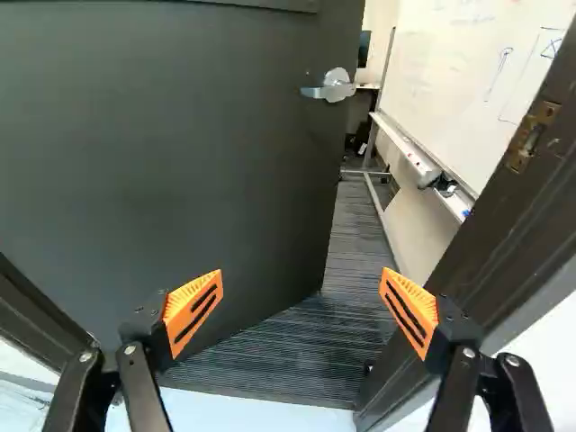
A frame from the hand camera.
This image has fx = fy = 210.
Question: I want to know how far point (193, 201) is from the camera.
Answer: Around 0.561 metres.

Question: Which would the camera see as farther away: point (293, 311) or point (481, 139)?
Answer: Point (293, 311).

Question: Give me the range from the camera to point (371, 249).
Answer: Around 1.486 metres.

